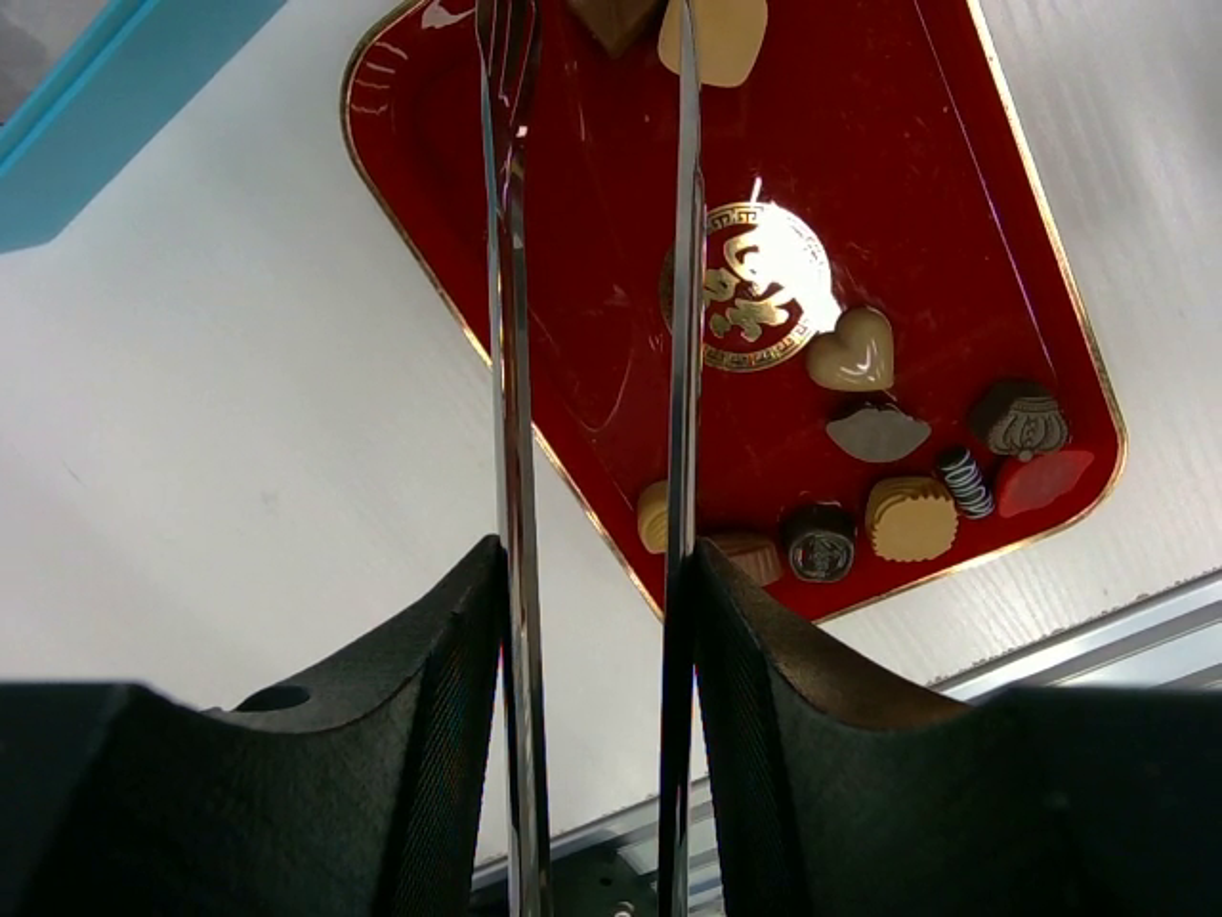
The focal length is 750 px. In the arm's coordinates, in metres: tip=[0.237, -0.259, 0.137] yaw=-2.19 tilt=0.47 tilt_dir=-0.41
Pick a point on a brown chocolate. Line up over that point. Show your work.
Brown chocolate: pixel (613, 29)
Going straight down, the gripper lands at: (637, 370)
Error right in the picture ≈ -0.006 m
Error up in the picture ≈ 0.103 m
Picture right, in the arm's axes = (cos(yaw), sin(yaw)) = (cos(-2.19), sin(-2.19)) = (-0.580, -0.814)
Picture up, in the arm's axes = (-sin(yaw), cos(yaw)) = (0.814, -0.580)
Move = error right × picture right + error up × picture up = -0.006 × (-0.580, -0.814) + 0.103 × (0.814, -0.580) = (0.087, -0.055) m
Target = tip + move = (0.237, -0.259) + (0.087, -0.055) = (0.324, -0.314) m
Length of the move = √(0.087² + (-0.055)²) = 0.103 m
Lined up before the move (within 0.02 m)? 0.103 ≥ 0.02, so no
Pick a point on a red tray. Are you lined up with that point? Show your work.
Red tray: pixel (871, 125)
Going straight down, the gripper lands at: (637, 370)
Error right in the picture ≈ 0.069 m
Error up in the picture ≈ 0.079 m
Picture right, in the arm's axes = (cos(yaw), sin(yaw)) = (cos(-2.19), sin(-2.19)) = (-0.580, -0.814)
Picture up, in the arm's axes = (-sin(yaw), cos(yaw)) = (0.814, -0.580)
Move = error right × picture right + error up × picture up = 0.069 × (-0.580, -0.814) + 0.079 × (0.814, -0.580) = (0.024, -0.102) m
Target = tip + move = (0.237, -0.259) + (0.024, -0.102) = (0.261, -0.361) m
Length of the move = √(0.024² + (-0.102)²) = 0.105 m
Lined up (within 0.02 m)? 0.105 ≥ 0.02, so no
